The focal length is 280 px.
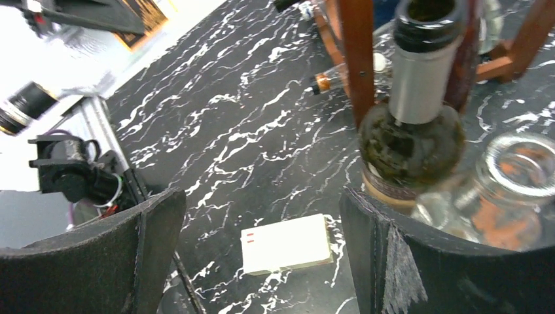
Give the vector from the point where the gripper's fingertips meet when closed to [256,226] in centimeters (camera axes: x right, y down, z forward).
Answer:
(-2.3, 7.9, 26.6)

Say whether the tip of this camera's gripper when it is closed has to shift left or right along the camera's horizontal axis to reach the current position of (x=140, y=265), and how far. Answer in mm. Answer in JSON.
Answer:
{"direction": "left", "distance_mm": 40}

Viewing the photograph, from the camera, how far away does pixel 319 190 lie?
40.8 centimetres

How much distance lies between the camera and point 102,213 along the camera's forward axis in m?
0.517

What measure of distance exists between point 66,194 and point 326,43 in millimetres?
488

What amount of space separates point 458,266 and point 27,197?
2.625 feet

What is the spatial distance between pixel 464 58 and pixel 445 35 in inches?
5.02

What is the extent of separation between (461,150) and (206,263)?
0.356m

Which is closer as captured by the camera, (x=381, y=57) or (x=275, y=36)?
(x=381, y=57)

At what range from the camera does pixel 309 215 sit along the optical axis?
396mm

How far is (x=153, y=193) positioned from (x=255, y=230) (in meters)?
0.232

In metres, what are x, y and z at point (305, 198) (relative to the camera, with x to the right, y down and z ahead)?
(0.039, 0.056, 0.409)

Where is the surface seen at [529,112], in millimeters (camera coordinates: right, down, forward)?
(325, -61, 363)

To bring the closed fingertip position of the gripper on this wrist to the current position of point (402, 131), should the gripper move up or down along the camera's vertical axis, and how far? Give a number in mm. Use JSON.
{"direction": "up", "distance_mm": 36}

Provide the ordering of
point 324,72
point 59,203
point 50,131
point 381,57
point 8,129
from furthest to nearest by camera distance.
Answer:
point 50,131 → point 59,203 → point 381,57 → point 324,72 → point 8,129

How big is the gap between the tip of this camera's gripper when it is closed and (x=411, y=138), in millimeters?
104

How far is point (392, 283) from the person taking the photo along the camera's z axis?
8.6 centimetres

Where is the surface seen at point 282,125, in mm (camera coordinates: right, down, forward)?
(7, -58, 477)

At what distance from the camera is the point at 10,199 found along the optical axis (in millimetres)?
622

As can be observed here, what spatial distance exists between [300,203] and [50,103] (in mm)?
321

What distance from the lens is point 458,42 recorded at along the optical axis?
12.1 centimetres

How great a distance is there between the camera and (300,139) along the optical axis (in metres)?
0.455

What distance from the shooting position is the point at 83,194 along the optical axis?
445 mm

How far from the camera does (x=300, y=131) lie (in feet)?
1.514

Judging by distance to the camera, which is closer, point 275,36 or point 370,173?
point 370,173

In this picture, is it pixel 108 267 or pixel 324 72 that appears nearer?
pixel 108 267

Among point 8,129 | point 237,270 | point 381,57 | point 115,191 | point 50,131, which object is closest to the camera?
point 8,129
